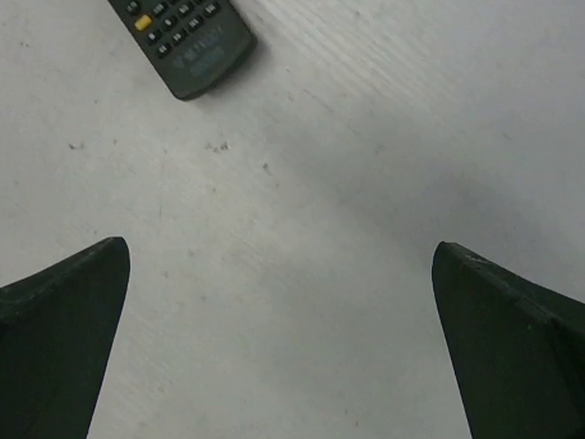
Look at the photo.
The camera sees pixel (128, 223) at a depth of 27.2 cm.
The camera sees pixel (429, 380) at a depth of 26.5 cm.
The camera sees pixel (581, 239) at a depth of 23.9 cm.
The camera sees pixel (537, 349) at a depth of 9.0 cm.
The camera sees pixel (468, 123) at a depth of 23.5 cm.
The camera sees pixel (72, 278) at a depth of 11.1 cm.
